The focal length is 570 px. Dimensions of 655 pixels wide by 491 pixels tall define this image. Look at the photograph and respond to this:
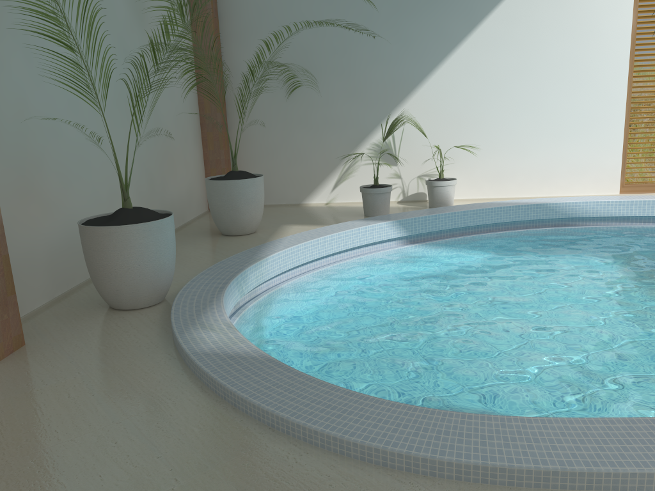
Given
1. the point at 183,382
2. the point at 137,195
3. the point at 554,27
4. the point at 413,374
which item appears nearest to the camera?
the point at 183,382

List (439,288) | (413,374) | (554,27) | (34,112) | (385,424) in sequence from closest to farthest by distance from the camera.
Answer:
1. (385,424)
2. (413,374)
3. (34,112)
4. (439,288)
5. (554,27)

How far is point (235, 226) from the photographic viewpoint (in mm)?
6290

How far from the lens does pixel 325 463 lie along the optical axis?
87.0 inches

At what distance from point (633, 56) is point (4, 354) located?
791cm

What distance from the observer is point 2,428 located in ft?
8.44

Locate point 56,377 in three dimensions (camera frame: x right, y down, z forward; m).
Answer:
(-1.46, 0.71, 3.06)

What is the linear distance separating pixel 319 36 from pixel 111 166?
3.71 meters

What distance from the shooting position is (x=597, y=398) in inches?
122

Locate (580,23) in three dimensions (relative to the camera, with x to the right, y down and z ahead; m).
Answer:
(3.26, -2.87, 7.32)

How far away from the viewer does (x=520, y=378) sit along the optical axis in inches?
132

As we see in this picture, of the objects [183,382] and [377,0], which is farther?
[377,0]

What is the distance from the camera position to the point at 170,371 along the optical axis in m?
3.07

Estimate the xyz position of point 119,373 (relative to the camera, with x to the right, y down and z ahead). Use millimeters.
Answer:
(-1128, 695, 3073)

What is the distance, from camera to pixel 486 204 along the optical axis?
7.18 m

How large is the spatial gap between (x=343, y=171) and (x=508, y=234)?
2.47 meters

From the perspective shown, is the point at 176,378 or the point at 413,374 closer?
the point at 176,378

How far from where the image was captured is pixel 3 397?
2861 mm

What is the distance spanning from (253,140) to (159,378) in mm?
5575

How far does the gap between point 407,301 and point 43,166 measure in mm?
3036

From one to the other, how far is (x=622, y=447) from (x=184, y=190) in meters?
6.02

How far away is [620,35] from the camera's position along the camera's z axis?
7.30 metres

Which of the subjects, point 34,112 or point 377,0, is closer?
point 34,112
